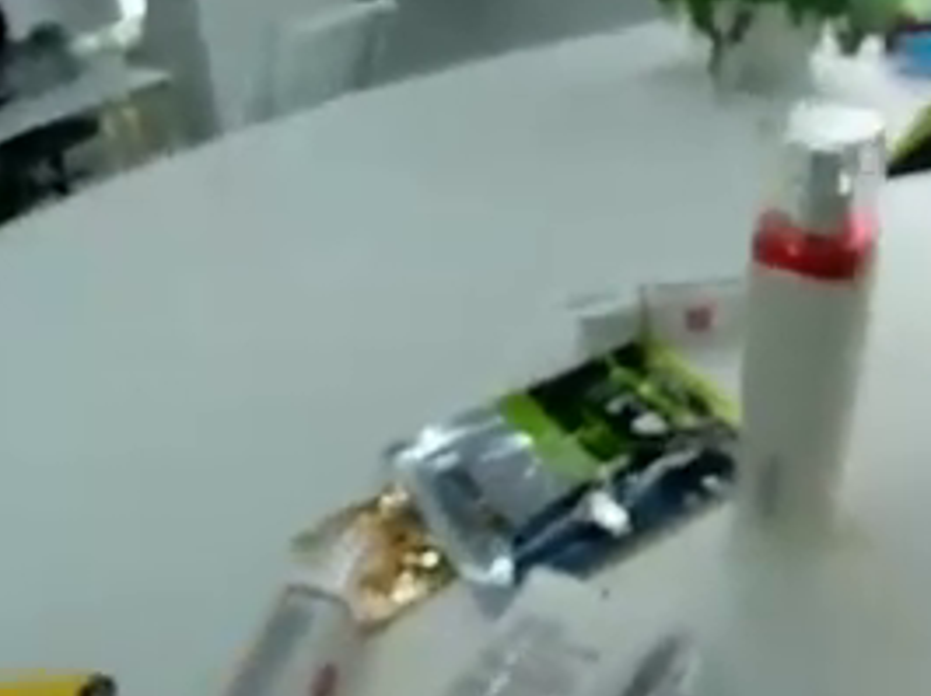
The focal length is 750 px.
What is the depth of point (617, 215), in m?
0.606
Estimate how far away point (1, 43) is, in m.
2.614
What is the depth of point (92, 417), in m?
0.399
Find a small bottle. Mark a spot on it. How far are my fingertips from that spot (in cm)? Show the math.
Where the fingertips would meet: pixel (552, 625), depth ≈ 12.4 cm
Small bottle: pixel (810, 243), depth ≈ 23.1 cm
Ahead = object depth - fingertip depth = 23.1 - 12.4 = 10.7 cm
Right of the fingertips ≈ 8.1 cm
Down from the fingertips ≈ -8.1 cm
Total distance = sqrt(ahead^2 + right^2 + down^2) = sqrt(10.7^2 + 8.1^2 + (-8.1)^2) = 15.7 cm
